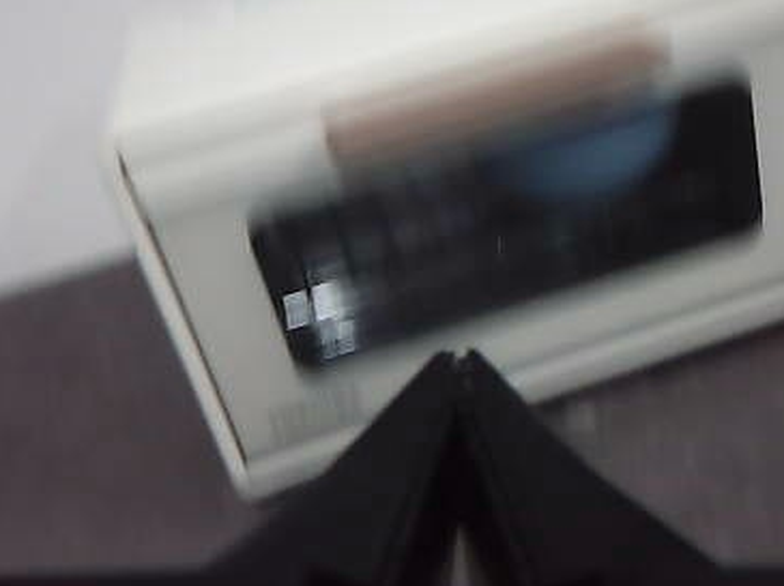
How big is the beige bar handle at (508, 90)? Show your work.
Actual size ~ 14.3 cm
Edge pixels: (327, 141), (664, 47)
Size in the image = sqrt((664 - 327)**2 + (141 - 47)**2) = 350 px
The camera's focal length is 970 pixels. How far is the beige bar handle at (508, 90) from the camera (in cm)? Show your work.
Distance from the camera = focal length * actual size / size in the image = 970 * 14.3 / 350 = 39.6 cm
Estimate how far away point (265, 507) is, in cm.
47.9
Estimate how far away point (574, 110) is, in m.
0.410
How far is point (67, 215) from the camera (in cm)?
77.4
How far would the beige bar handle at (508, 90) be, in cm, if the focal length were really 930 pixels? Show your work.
Distance from the camera = focal length * actual size / size in the image = 930 * 14.3 / 350 = 38.0 cm
